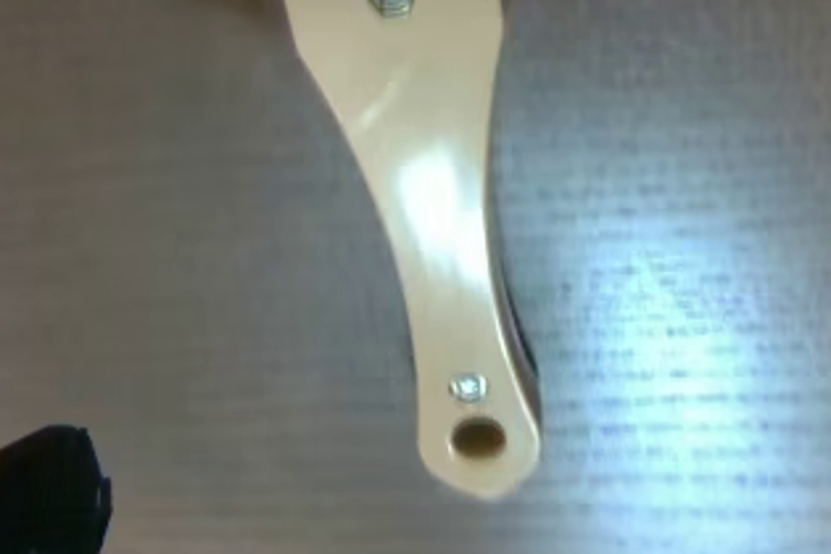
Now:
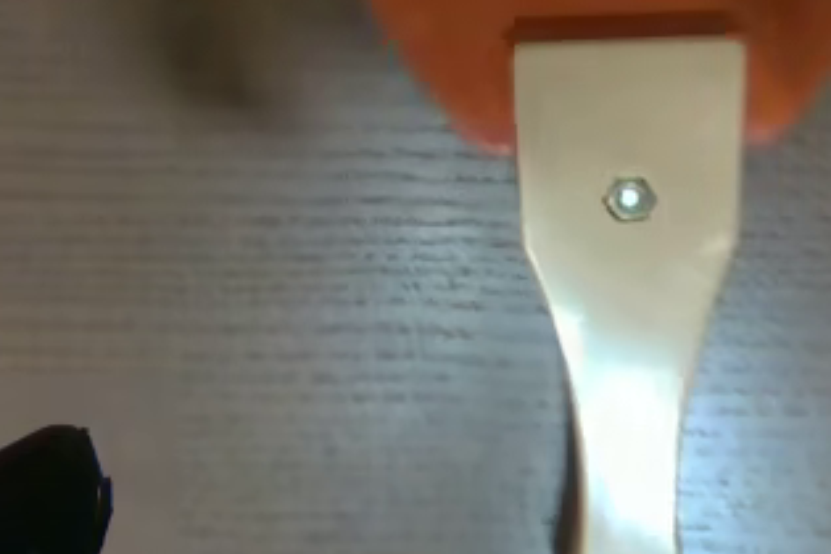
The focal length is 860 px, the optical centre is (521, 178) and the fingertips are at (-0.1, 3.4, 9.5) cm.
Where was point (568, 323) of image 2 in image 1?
[357, 128]
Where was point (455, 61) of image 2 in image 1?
out of view
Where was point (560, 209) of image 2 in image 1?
[326, 11]
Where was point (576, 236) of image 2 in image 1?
[346, 36]
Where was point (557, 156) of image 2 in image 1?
out of view
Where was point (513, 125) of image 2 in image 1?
out of view
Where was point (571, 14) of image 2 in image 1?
out of view
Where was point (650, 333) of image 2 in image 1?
[437, 130]
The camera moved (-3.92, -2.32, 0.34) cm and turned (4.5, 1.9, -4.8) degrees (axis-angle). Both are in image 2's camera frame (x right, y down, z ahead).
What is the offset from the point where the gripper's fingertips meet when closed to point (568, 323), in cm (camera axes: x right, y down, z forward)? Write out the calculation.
In image 1: (357, 128)
Lens distortion: small
Without the rotation = (357, 128) rotated by (-4.5, -1.9, 4.8) degrees = (330, 181)
Parallax in x = 330 - 568 = -238 px
Pixels from centre = 330 - 521 = -191 px
Depth = (focal length · move right - pixels from centre · move ahead) / parallax = (860 · (-3.92) - (-191) · 0.34) / (-238) = (-3371.2 - (-64.94)) / (-238) = -3306.26 / (-238) = 13.9 cm
Right of the camera = (x - centre x) · depth / focal length = (568 - 521) · 13.9 / 860 = 0.8 cm
Down from the camera = (y - centre y) · depth / focal length = (323 - 178) · 13.9 / 860 = 2.3 cm
Offset = (right, down, depth) - fingertips = (0.8, 2.3, 13.9) - (-0.1, 3.4, 9.5) = (0.9, -1.1, 4.4) cm
Between the fingers? no
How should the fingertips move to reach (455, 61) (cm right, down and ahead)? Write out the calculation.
In image 1: out of view, so can't triangulate
Depth by eye ≈ 13.0 cm
Right of the camera = (x - centre x) · depth / focal length = (455 - 521) · 13.0 / 860 = -1.0 cm
Down from the camera = (y - centre y) · depth / focal length = (61 - 178) · 13.0 / 860 = -1.8 cm
Offset = (right, down, depth) - fingertips = (-1.0, -1.8, 13.0) - (-0.1, 3.4, 9.5) = (-0.9, -5.2, 3.5) cm
Between the fingers? no
